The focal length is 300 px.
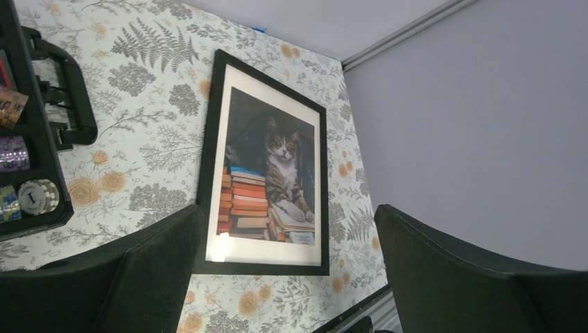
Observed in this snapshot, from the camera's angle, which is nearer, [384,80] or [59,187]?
[59,187]

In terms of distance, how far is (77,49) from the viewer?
0.436 metres

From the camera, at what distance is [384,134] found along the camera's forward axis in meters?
0.939

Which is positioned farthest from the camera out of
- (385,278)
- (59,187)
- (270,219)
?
(385,278)

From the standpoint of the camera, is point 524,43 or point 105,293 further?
point 524,43

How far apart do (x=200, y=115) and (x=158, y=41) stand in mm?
148

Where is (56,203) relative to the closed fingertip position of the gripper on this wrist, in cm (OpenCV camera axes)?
(-26.9, 2.0, 18.5)

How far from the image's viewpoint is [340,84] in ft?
3.078

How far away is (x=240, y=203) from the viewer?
573 mm

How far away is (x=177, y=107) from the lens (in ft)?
1.739

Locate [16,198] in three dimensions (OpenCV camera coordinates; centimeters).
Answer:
(-29.1, 3.0, 30.9)

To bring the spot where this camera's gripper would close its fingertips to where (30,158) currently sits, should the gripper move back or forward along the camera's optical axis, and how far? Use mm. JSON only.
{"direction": "forward", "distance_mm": 183}

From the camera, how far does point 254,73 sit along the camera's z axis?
2.233 ft

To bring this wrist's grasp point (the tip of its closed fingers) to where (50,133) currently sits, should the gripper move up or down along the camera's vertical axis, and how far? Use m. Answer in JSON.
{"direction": "up", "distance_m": 0.061}

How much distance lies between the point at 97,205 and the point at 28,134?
122mm

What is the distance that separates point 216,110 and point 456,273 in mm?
561

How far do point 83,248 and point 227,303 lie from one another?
242 millimetres

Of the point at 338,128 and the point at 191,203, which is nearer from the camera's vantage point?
the point at 191,203

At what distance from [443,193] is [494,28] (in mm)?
431

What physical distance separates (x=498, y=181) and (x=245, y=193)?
0.625m

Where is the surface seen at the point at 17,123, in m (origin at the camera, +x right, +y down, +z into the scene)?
(-0.309, -0.052, 0.328)

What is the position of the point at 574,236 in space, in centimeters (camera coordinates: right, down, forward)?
(61.0, 14.5, 64.5)

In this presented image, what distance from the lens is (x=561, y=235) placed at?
2.163ft

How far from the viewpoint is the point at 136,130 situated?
0.471 metres

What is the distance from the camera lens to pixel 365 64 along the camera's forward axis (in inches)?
38.33

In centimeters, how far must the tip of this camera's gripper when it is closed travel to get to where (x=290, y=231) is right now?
51.2

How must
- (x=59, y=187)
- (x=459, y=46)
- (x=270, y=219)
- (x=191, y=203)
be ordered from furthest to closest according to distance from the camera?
(x=459, y=46), (x=270, y=219), (x=191, y=203), (x=59, y=187)
